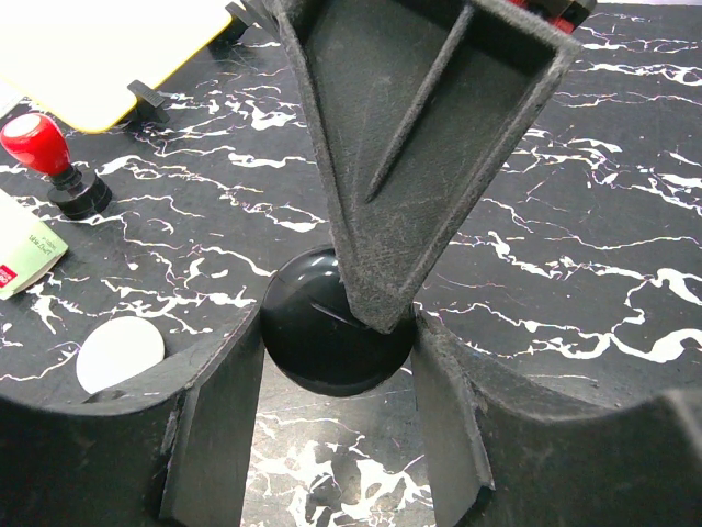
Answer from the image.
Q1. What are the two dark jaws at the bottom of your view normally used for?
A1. Gripping and holding objects

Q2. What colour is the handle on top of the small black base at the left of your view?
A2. Red

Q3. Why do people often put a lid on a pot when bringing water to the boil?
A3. A lid traps heat, so the water boils faster and uses less energy.

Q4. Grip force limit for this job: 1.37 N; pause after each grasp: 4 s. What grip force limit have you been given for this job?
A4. 1.37 N

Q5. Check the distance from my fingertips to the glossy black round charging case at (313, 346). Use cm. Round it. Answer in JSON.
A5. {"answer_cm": 2}

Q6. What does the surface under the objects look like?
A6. Black marble with white veins

